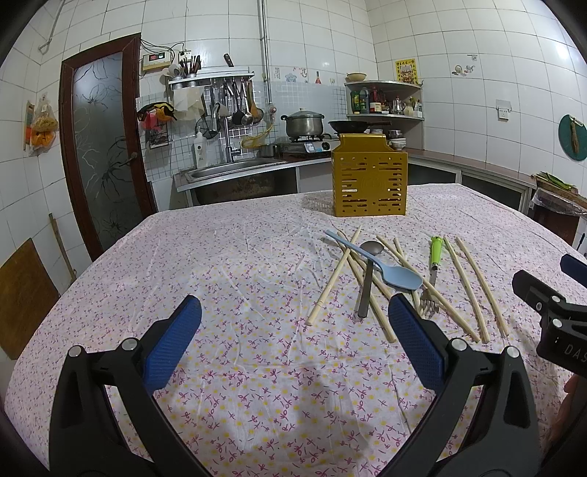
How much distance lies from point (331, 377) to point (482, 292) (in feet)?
0.688

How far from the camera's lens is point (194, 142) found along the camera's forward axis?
4.247 feet

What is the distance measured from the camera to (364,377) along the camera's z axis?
14.5 centimetres

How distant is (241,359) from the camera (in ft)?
0.565

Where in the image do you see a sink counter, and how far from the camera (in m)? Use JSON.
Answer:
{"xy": [235, 173], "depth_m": 0.994}

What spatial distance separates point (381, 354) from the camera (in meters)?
0.162

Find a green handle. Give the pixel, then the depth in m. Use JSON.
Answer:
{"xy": [435, 251], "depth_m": 0.283}

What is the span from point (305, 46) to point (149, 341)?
2130 millimetres

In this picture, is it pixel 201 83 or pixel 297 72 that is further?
pixel 297 72

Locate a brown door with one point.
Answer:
[103, 147]

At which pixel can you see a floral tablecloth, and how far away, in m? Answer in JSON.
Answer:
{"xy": [228, 257], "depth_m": 0.331}

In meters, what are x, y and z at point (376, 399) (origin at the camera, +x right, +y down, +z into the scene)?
(0.061, 0.121, 0.126)

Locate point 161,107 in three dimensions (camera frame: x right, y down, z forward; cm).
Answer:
(-77.3, -74.1, 101.7)

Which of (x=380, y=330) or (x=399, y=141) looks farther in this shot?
(x=399, y=141)

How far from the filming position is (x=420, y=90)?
5.181ft

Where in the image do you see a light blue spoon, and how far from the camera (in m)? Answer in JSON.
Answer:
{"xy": [393, 272], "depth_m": 0.258}

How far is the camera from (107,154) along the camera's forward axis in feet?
3.460

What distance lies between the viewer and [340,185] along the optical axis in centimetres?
42.5

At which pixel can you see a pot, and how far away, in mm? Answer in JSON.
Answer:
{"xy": [303, 125], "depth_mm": 1302}

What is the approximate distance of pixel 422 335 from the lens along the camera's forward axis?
7.0 centimetres

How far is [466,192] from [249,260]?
65.1cm

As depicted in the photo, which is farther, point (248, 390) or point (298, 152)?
point (298, 152)

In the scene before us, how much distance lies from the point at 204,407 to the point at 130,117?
1.611 m
